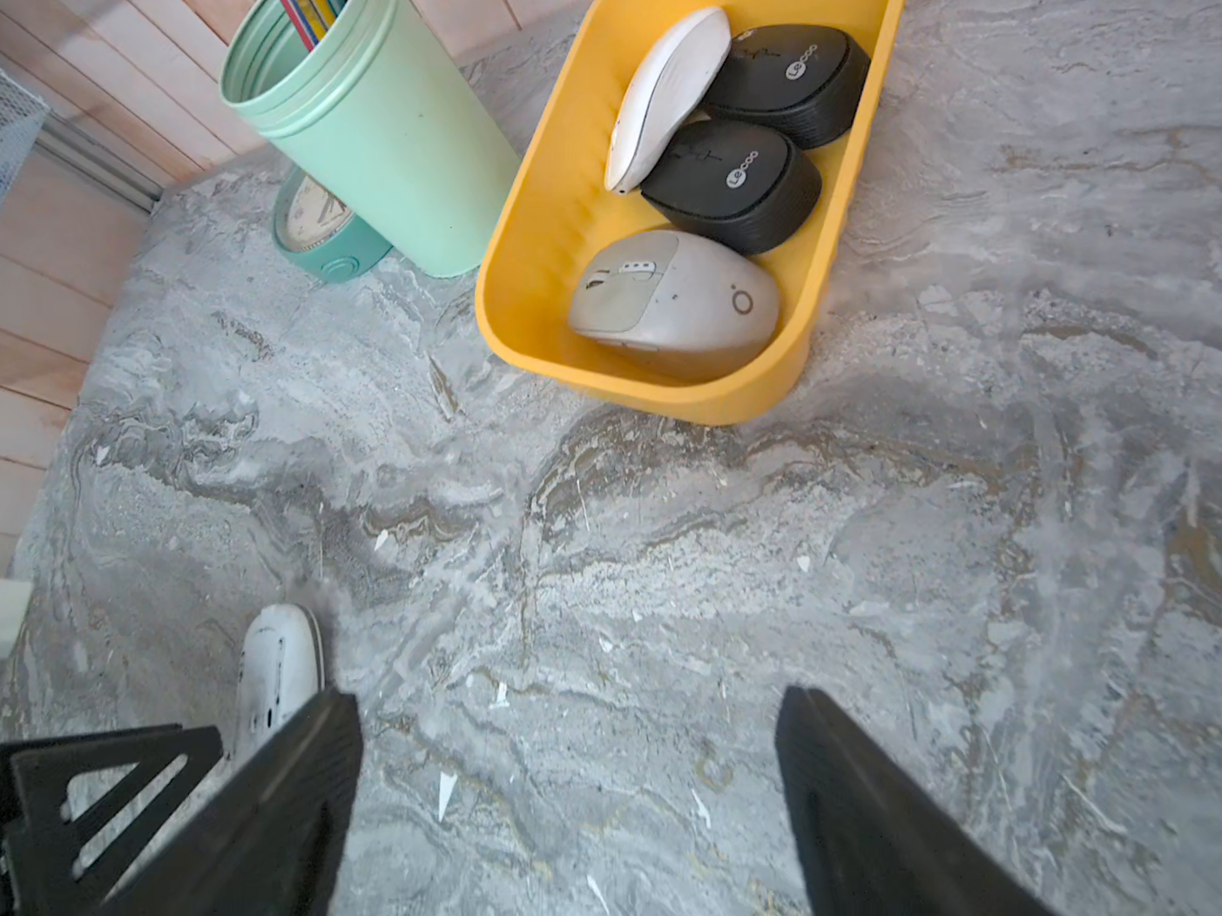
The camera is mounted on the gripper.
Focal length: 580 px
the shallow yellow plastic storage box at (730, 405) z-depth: 0.236 metres
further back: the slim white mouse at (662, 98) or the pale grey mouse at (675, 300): The slim white mouse
